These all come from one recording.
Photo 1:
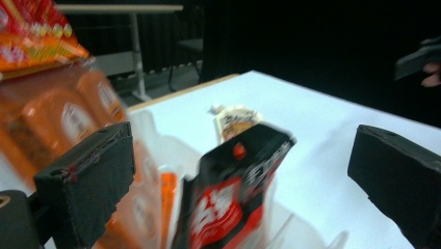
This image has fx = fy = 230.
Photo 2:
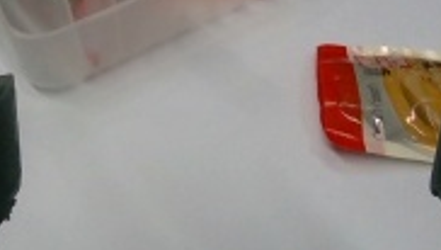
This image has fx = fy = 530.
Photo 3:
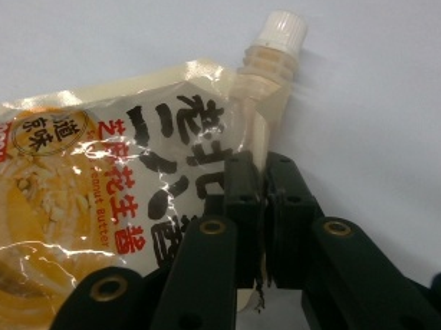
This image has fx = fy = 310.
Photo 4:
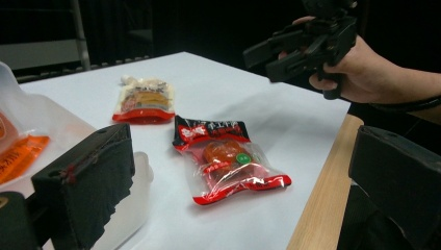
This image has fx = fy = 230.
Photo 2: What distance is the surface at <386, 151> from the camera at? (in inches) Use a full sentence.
The distance between the camera and the surface at <386, 151> comes out to 11.3 in.
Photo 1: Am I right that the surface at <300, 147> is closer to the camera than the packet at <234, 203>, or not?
No.
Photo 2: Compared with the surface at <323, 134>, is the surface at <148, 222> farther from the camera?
No.
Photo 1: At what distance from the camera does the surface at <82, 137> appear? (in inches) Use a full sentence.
The surface at <82, 137> has a depth from the camera of 5.6 in.
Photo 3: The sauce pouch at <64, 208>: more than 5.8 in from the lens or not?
No.
